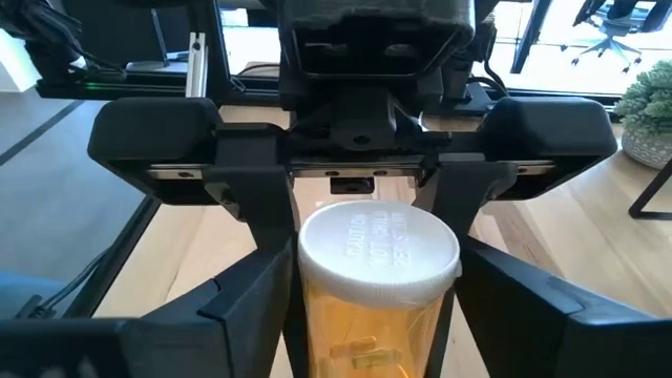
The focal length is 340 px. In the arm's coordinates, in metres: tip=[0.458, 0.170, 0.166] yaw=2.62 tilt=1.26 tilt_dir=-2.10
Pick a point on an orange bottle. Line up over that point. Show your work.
Orange bottle: pixel (373, 299)
Spot straight below the gripper: (374, 247)
Offset right in the image ≈ -0.003 m
Offset up in the image ≈ -0.026 m
Image right, in the arm's axes = (cos(yaw), sin(yaw)) = (cos(2.62), sin(2.62)) = (-0.867, 0.498)
Image up, in the arm's axes = (-sin(yaw), cos(yaw)) = (-0.498, -0.867)
Move = offset right · image right + offset up · image up = -0.003 · (-0.867, 0.498) + (-0.026) · (-0.498, -0.867) = (0.016, 0.021) m
New position = tip + move = (0.458, 0.170) + (0.016, 0.021) = (0.474, 0.191) m
Length of the move = √(0.016² + 0.021²) = 0.026 m
Lined up already (within 0.02 m)? 0.026 ≥ 0.02, so no
